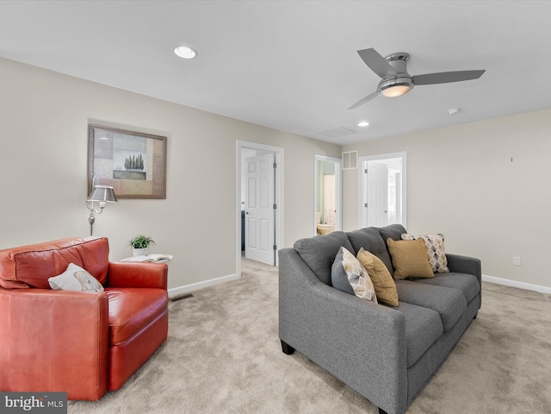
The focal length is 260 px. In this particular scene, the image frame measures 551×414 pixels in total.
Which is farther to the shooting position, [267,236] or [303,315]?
[267,236]

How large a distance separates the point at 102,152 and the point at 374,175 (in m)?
4.76

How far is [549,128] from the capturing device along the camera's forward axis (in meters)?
3.35

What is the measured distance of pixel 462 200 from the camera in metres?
4.06

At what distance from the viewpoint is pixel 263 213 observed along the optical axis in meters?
4.82

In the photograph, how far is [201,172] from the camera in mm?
3492

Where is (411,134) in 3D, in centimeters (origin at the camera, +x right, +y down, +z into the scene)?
(240, -127, 460)

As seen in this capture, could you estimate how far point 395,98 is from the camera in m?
3.04

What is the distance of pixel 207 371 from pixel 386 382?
1.19m

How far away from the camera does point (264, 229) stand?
4.84 meters

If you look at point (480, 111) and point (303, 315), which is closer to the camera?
point (303, 315)

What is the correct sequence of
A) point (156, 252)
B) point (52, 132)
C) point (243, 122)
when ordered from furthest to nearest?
point (243, 122) → point (156, 252) → point (52, 132)

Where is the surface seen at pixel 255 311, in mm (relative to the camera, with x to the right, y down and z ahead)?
(-218, 1129, 2799)

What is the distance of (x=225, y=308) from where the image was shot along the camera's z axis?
9.43 feet

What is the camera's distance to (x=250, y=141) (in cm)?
404

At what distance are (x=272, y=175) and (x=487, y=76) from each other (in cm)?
306

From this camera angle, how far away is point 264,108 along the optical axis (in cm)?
339

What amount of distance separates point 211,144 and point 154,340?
247 centimetres

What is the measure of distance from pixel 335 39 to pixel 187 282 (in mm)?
3089

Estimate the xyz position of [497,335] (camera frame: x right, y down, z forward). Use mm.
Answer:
(1974, 1146, 2309)

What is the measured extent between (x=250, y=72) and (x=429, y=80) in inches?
60.3

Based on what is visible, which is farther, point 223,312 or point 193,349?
point 223,312

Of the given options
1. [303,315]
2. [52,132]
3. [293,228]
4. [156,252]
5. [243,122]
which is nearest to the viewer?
[303,315]
